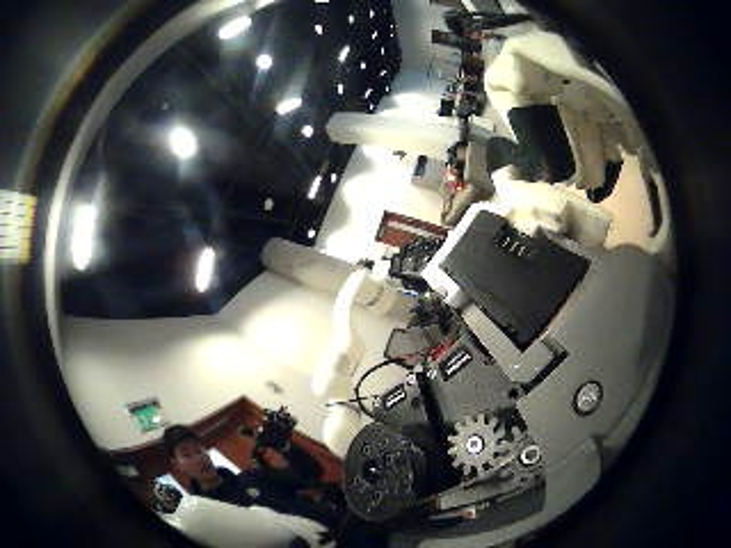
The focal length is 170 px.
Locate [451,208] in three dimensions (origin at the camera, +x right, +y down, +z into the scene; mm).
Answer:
(1929, -1295, 3301)

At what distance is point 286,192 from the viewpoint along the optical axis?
285.2 cm

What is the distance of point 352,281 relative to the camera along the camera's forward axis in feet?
1.338

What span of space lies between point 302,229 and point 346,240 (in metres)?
1.006

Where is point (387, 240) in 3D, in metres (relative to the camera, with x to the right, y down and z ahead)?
(0.615, -0.661, 3.888)

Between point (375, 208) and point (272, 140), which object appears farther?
point (375, 208)

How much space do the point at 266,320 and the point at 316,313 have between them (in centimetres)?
70.4

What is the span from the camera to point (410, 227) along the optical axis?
3.848 m

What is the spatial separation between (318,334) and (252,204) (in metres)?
2.145

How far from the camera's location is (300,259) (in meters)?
2.700

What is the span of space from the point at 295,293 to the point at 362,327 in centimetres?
115.5

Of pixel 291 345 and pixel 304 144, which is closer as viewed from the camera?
pixel 291 345

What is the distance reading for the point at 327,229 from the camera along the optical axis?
13.238 ft

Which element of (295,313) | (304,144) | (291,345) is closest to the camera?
(291,345)

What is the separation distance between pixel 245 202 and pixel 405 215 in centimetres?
322.4

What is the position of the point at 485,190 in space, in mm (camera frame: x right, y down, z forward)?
(1965, -1245, 2191)

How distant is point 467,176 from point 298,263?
2.962 metres

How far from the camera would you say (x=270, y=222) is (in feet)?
9.081

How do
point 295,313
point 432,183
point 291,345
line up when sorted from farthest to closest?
1. point 432,183
2. point 295,313
3. point 291,345

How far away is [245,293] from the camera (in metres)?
2.431

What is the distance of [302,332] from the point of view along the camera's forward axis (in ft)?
6.869

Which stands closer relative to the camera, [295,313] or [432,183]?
[295,313]

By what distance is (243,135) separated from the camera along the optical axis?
1.647m
